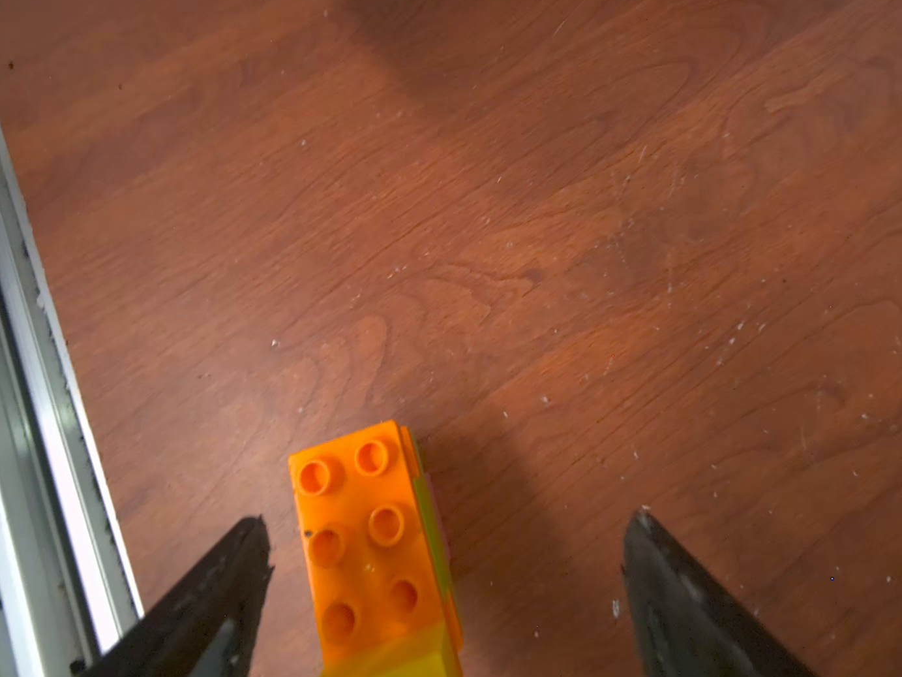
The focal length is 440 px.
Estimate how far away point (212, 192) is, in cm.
21.7
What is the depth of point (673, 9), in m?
0.237
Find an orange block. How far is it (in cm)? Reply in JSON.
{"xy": [366, 545], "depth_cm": 11.2}
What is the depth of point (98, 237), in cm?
21.3
